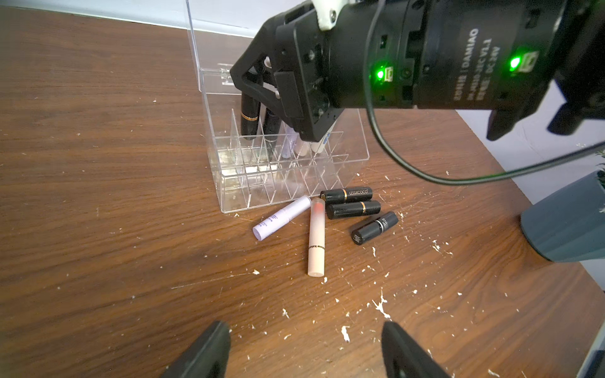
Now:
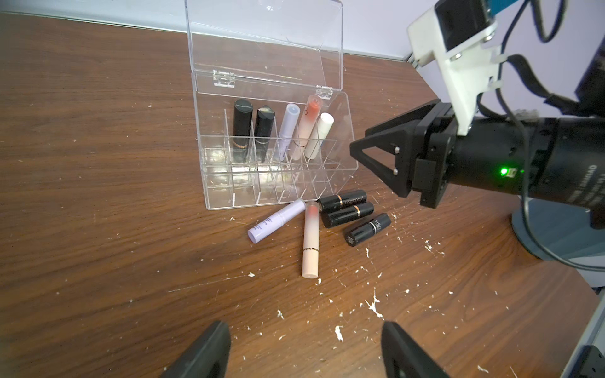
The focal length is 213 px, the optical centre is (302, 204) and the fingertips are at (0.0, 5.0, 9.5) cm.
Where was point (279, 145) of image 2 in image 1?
[287, 141]
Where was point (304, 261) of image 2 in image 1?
[310, 259]
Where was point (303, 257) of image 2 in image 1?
[309, 255]
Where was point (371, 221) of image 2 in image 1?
[378, 220]
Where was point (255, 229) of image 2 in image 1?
[260, 226]
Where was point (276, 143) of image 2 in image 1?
[285, 139]
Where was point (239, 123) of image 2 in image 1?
[246, 121]
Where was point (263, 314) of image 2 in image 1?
[268, 313]
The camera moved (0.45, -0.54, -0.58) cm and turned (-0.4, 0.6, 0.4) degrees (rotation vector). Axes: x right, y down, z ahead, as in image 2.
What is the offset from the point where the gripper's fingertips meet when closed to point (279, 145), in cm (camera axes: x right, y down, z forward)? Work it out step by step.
In image 1: (287, 141)
Lens distortion: small
Corrected for the turn = (287, 141) rotated by (0.4, -0.6, -0.4) degrees = (284, 139)
Disparity in y = 139 - 145 = -6 px, too small to triangulate
Depth by eye ≈ 30.1 cm
Right of the camera ≈ -3.3 cm
Down from the camera ≈ -7.8 cm
Offset = (right, down, depth) - fingertips = (-3.3, -7.8, 30.1) - (0.0, 5.0, 9.5) = (-3.3, -12.8, 20.6) cm
Would closing now pinch that exact spot? no
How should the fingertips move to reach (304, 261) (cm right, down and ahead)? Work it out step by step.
In image 1: (310, 259)
Lens distortion: small
Corrected for the turn = (310, 259) rotated by (0.4, -0.6, -0.4) degrees = (308, 257)
Disparity in x = 308 - 304 = 4 px, too small to triangulate
Depth by eye ≈ 24.9 cm
Right of the camera ≈ 0.3 cm
Down from the camera ≈ 6.1 cm
Offset = (right, down, depth) - fingertips = (0.3, 6.1, 24.9) - (0.0, 5.0, 9.5) = (0.3, 1.1, 15.4) cm
Would closing now pinch that exact spot? no
